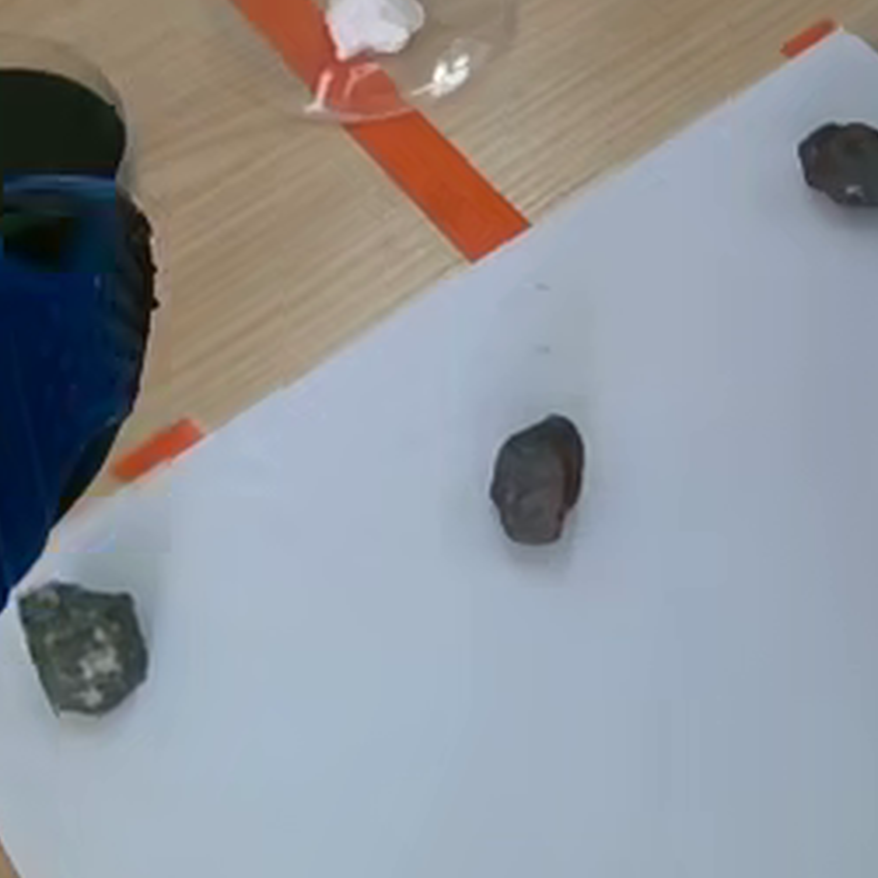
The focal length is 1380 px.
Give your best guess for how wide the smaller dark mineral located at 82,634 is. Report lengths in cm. Around 2.2 centimetres, I'd say.
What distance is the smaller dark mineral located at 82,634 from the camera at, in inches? Roughly 11.0 inches.
